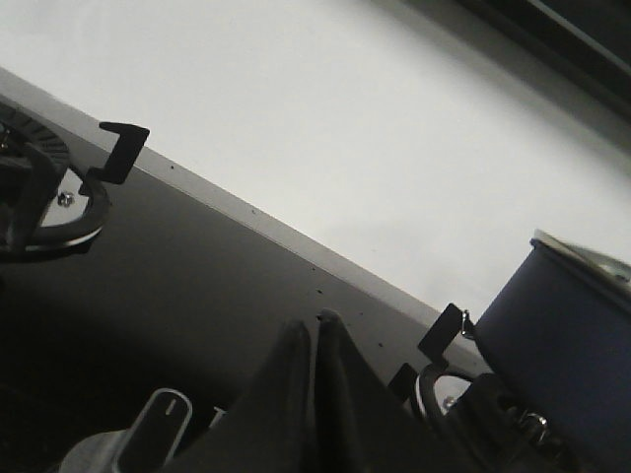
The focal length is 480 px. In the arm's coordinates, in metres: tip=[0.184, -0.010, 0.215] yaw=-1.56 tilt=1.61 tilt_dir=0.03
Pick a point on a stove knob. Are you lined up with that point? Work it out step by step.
Stove knob: at (154, 423)
Spot straight below the gripper: below the picture
Offset right in the picture ≈ -0.023 m
Offset up in the picture ≈ -0.001 m
Picture right, in the arm's axes = (cos(yaw), sin(yaw)) = (cos(-1.56), sin(-1.56)) = (0.011, -1.000)
Picture up, in the arm's axes = (-sin(yaw), cos(yaw)) = (1.000, 0.011)
Move = offset right * picture right + offset up * picture up = -0.023 * (0.011, -1.000) + (-0.001) * (1.000, 0.011) = (-0.001, 0.023) m
New position = tip + move = (0.184, -0.010) + (-0.001, 0.023) = (0.183, 0.013) m
Distance to move = sqrt((-0.001)^2 + 0.023^2) = 0.023 m
Lined up (within 0.02 m)? 0.023 >= 0.02, so no
